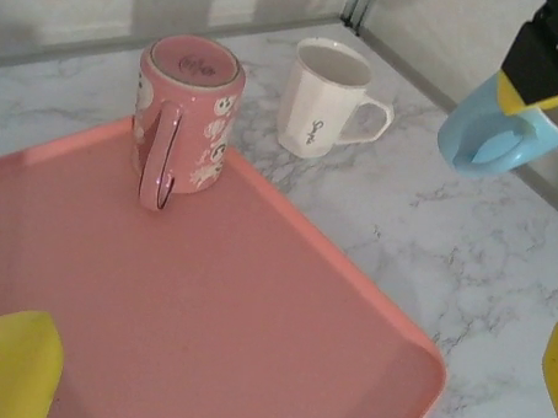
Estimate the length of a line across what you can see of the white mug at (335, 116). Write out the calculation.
Physical span ≈ 11.3 cm
Opposite edges: (324, 154), (355, 51)
Span in the image = √((355 - 324)² + (154 - 51)²) = 108 px
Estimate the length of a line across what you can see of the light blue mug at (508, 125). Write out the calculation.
Physical span ≈ 7.1 cm
Opposite edges: (487, 82), (526, 161)
Span in the image = √((526 - 487)² + (161 - 82)²) = 88 px
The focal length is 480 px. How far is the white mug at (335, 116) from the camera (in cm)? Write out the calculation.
Depth = focal length × physical span / span in the image = 480 × 11.3 / 108 = 50.2 cm
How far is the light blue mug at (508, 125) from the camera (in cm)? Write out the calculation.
Depth = focal length × physical span / span in the image = 480 × 7.1 / 88 = 38.7 cm
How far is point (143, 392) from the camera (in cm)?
32.3
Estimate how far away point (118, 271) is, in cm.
37.7
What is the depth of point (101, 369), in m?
0.324
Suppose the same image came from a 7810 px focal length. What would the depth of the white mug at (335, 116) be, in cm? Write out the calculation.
Depth = focal length × physical span / span in the image = 7810 × 11.3 / 108 = 817.2 cm
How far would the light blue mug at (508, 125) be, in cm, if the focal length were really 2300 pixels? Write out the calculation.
Depth = focal length × physical span / span in the image = 2300 × 7.1 / 88 = 185.6 cm
